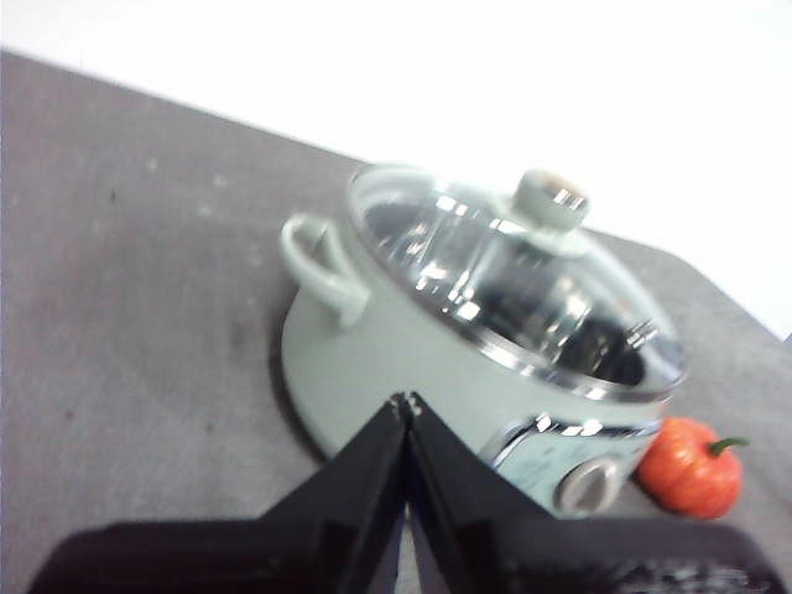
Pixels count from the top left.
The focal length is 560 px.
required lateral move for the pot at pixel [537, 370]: right
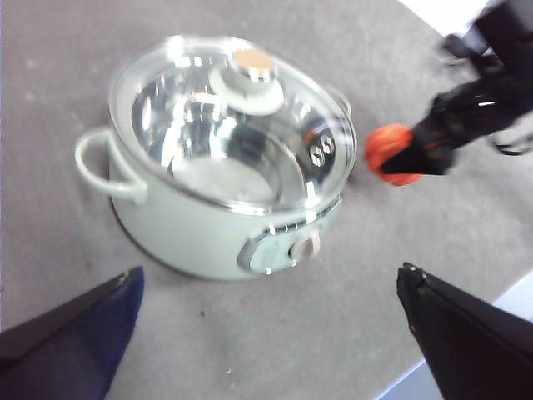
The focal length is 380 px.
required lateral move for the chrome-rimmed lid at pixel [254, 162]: left
